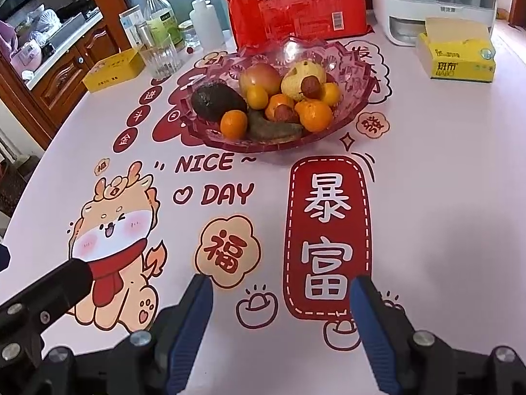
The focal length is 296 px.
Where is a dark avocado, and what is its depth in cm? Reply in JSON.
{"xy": [214, 103], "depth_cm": 37.2}
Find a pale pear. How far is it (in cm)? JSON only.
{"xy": [297, 82], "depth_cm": 39.6}
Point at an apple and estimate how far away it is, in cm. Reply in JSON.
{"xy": [260, 77], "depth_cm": 41.0}
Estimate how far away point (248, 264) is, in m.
0.322
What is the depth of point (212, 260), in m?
0.332
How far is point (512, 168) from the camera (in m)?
0.321
